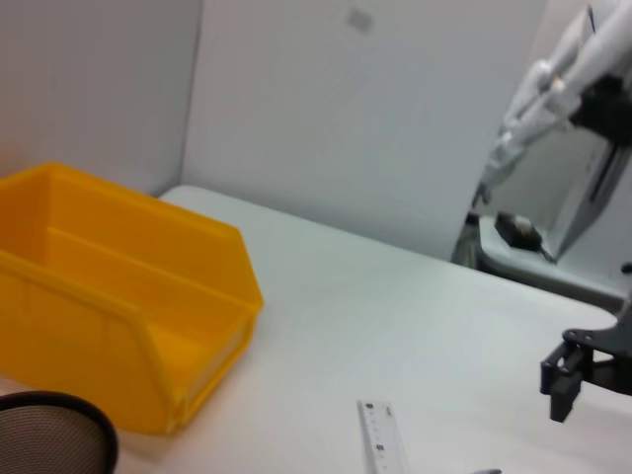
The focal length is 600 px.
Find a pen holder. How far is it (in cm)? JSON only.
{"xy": [49, 434], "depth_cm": 32.8}
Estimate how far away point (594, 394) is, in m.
0.59
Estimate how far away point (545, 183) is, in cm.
249.5
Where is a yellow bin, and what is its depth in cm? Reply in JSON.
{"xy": [118, 316], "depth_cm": 37.9}
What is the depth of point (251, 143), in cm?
82.1
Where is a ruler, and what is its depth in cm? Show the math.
Pixel: (383, 438)
Opposite edges: (362, 440), (399, 434)
Size in pixels = √((399 - 362)² + (440 - 434)²) = 37 px
True size ≈ 3.0 cm
Depth = focal length × true size / size in pixels = 600 × 3.0 / 37 = 48.6 cm
